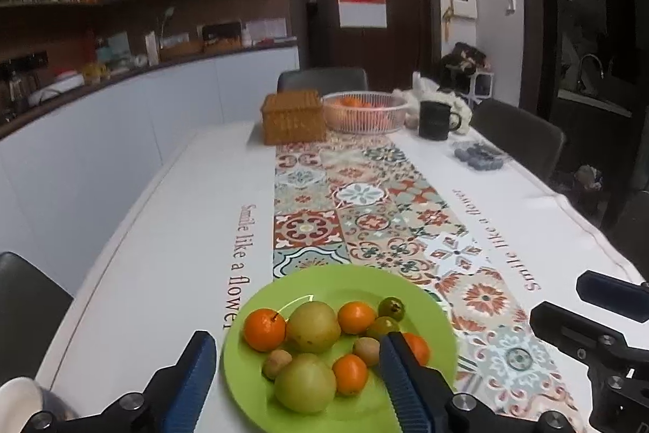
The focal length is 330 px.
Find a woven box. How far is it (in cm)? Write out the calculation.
Position in the image: (294, 116)
Edge pixels: (262, 119), (323, 114)
Span in pixels = sqrt((323 - 262)^2 + (119 - 114)^2) = 61 px
Actual span ≈ 14.9 cm
Distance from the camera = focal length * actual span / span in pixels = 330 * 14.9 / 61 = 80.6 cm
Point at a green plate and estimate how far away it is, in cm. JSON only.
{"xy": [362, 423], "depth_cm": 23.8}
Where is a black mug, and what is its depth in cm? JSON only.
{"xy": [434, 121], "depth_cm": 75.7}
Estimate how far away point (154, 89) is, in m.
1.622
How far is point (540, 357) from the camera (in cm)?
26.8
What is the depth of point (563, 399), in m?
0.223
